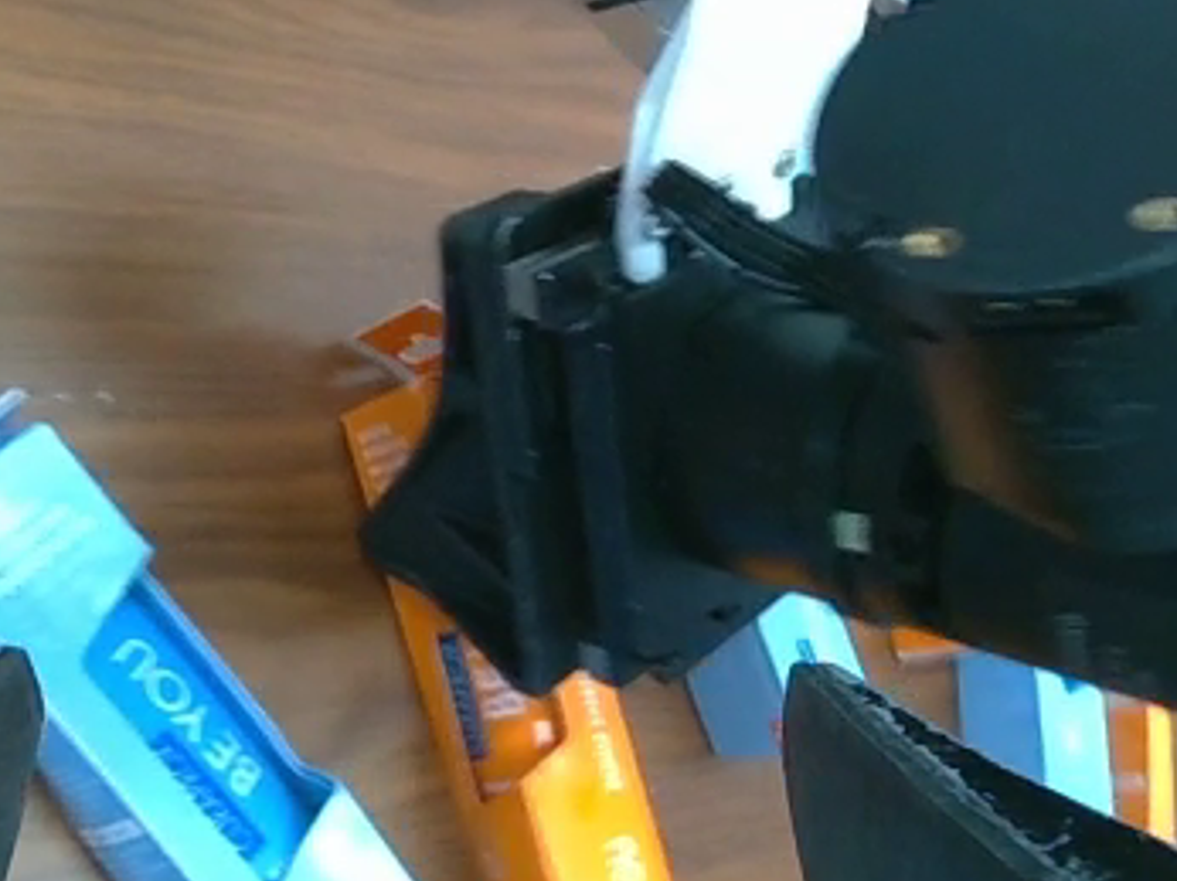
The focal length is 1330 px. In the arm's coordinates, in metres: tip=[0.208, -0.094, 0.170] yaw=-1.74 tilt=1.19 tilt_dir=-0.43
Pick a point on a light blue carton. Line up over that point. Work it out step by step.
Light blue carton: pixel (239, 848)
Where the gripper would land: (2, 749)
Offset right in the picture ≈ 0.042 m
Offset up in the picture ≈ -0.019 m
Picture right, in the arm's axes = (cos(yaw), sin(yaw)) = (cos(-1.74), sin(-1.74)) = (-0.168, -0.986)
Picture up, in the arm's axes = (-sin(yaw), cos(yaw)) = (0.986, -0.168)
Move = offset right · picture right + offset up · picture up = 0.042 · (-0.168, -0.986) + (-0.019) · (0.986, -0.168) = (-0.026, -0.038) m
Target = tip + move = (0.208, -0.094) + (-0.026, -0.038) = (0.182, -0.132) m
Distance to move = √((-0.026)² + (-0.038)²) = 0.046 m
Lined up to begin with (within 0.02 m)? 0.046 ≥ 0.02, so no
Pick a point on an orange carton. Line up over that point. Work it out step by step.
Orange carton: pixel (542, 770)
Where the gripper would land: (2, 749)
Offset right in the picture ≈ 0.116 m
Offset up in the picture ≈ -0.002 m
Picture right, in the arm's axes = (cos(yaw), sin(yaw)) = (cos(-1.74), sin(-1.74)) = (-0.168, -0.986)
Picture up, in the arm's axes = (-sin(yaw), cos(yaw)) = (0.986, -0.168)
Move = offset right · picture right + offset up · picture up = 0.116 · (-0.168, -0.986) + (-0.002) · (0.986, -0.168) = (-0.021, -0.114) m
Target = tip + move = (0.208, -0.094) + (-0.021, -0.114) = (0.187, -0.208) m
Distance to move = √((-0.021)² + (-0.114)²) = 0.116 m
Lined up to begin with (within 0.02 m)? 0.116 ≥ 0.02, so no
